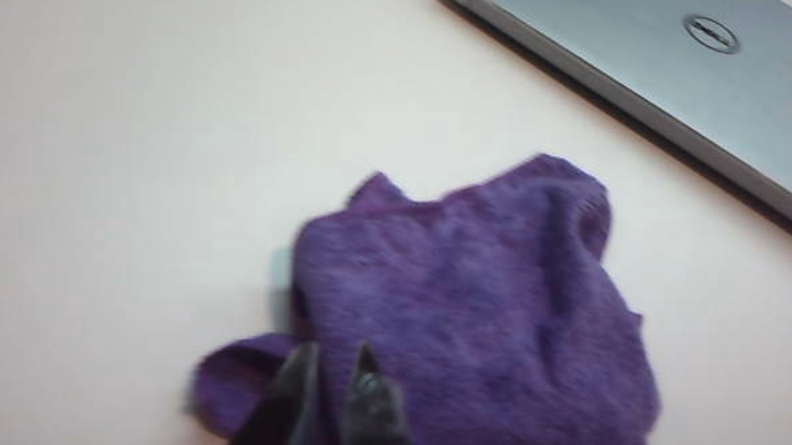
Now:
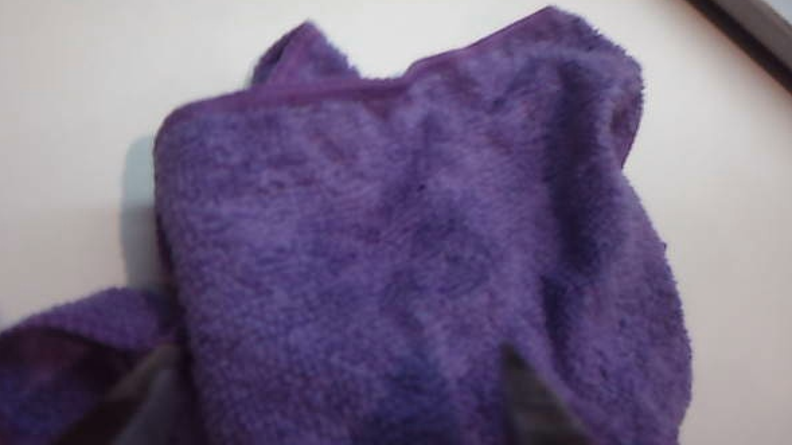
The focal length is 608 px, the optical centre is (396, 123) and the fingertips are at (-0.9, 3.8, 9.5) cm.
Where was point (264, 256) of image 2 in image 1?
[358, 298]
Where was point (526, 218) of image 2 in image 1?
[525, 288]
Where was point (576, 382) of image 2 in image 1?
[558, 385]
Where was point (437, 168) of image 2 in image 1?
[463, 257]
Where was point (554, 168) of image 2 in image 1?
[544, 256]
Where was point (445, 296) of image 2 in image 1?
[468, 326]
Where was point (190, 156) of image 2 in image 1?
[314, 245]
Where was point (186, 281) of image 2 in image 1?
[315, 311]
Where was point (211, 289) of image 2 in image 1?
[330, 314]
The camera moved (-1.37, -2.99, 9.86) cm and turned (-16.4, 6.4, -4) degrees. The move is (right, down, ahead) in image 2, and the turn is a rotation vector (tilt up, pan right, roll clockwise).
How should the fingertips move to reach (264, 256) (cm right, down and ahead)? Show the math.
Match in image 1: (358, 298)
Lens distortion: small
Without the rotation = (358, 298) rotated by (16.4, -6.4, 4) degrees = (286, 115)
Parallax in y = 115 - 256 = -141 px
Pixels from centre = 115 - 123 = -8 px
Depth = (focal length · move down - pixels from centre · move ahead) / parallax = (608 · (-2.99) - (-8) · 9.86) / (-141) = (-1817.92 - (-78.88)) / (-141) = -1739.04 / (-141) = 12.3 cm
Right of the camera = (x - centre x) · depth / focal length = (264 - 396) · 12.3 / 608 = -2.7 cm
Down from the camera = (y - centre y) · depth / focal length = (256 - 123) · 12.3 / 608 = 2.7 cm
Offset = (right, down, depth) - fingertips = (-2.7, 2.7, 12.3) - (-0.9, 3.8, 9.5) = (-1.8, -1.1, 2.8) cm
Between the fingers? no
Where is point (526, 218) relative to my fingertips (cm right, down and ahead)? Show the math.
Match in image 1: (525, 288)
Lens distortion: small
Without the rotation = (525, 288) rotated by (16.4, -6.4, 4) degrees = (446, 115)
Parallax in y = 115 - 218 = -103 px
Pixels from centre = 115 - 123 = -8 px
Depth = (focal length · move down - pixels from centre · move ahead) / parallax = (608 · (-2.99) - (-8) · 9.86) / (-103) = (-1817.92 - (-78.88)) / (-103) = -1739.04 / (-103) = 16.9 cm
Right of the camera = (x - centre x) · depth / focal length = (526 - 396) · 16.9 / 608 = 3.6 cm
Down from the camera = (y - centre y) · depth / focal length = (218 - 123) · 16.9 / 608 = 2.6 cm
Offset = (right, down, depth) - fingertips = (3.6, 2.6, 16.9) - (-0.9, 3.8, 9.5) = (4.5, -1.2, 7.4) cm
Between the fingers? no
